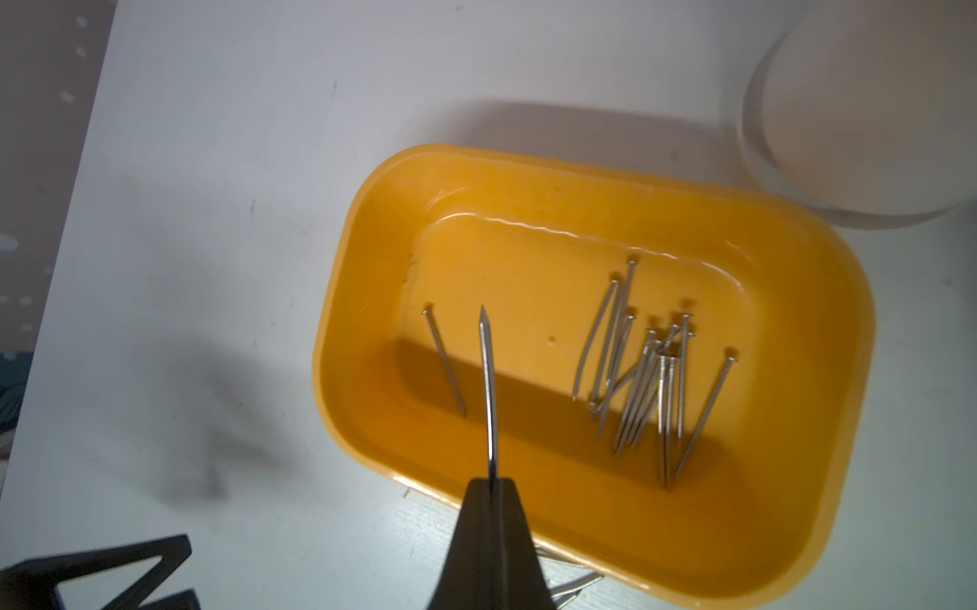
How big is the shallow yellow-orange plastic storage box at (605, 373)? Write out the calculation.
Actual span ≈ 24.1 cm
Opposite edges: (323, 310), (855, 430)
Span in pixels = √((855 - 323)² + (430 - 310)²) = 545 px
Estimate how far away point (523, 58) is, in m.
0.24
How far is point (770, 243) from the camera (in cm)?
16.2
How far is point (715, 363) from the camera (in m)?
0.20
